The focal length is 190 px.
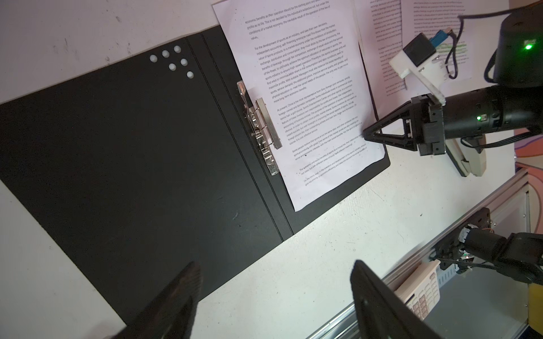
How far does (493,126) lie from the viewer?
25.0 cm

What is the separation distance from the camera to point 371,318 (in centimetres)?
7.9

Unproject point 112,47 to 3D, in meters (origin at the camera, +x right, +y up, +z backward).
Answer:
(-0.182, 0.127, -0.216)

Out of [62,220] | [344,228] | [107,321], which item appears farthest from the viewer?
[344,228]

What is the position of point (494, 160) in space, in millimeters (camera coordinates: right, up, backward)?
(575, 16, -492)

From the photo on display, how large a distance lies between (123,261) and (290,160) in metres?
0.26

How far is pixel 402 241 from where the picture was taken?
1.359ft

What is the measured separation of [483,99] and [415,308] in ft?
1.35

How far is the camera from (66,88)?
20.7 cm

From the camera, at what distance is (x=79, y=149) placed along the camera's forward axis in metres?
0.22

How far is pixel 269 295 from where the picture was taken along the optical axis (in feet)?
1.05

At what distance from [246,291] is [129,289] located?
0.16 m

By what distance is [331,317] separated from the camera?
0.37 meters

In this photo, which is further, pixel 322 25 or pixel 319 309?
pixel 319 309

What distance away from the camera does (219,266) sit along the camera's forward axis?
28.5 cm

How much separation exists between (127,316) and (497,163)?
84.4 centimetres

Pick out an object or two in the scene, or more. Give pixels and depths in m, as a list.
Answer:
- files (312,96): 0.304 m
- folder (131,152): 0.233 m
- white desk (323,249): 0.347 m
- shiny metal clip (258,128): 0.276 m

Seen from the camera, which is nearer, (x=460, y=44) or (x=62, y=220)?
(x=62, y=220)
